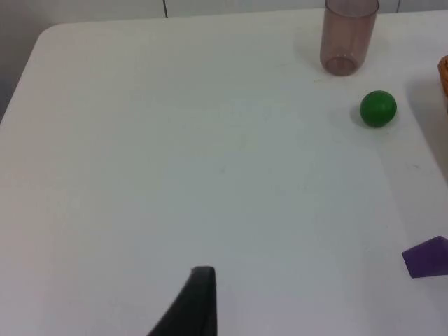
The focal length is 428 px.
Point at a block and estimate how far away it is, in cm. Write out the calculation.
Pixel: (427, 257)
Edge pixels: (424, 242), (428, 276)
Apparent span = √((428 − 424)² + (276 − 242)²) = 34 px
Real span ≈ 3.2 cm
Distance from the camera = focal length × real span / apparent span = 428 × 3.2 / 34 = 40.3 cm
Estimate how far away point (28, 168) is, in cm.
52.8
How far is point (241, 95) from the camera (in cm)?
60.5
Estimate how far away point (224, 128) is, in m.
0.56
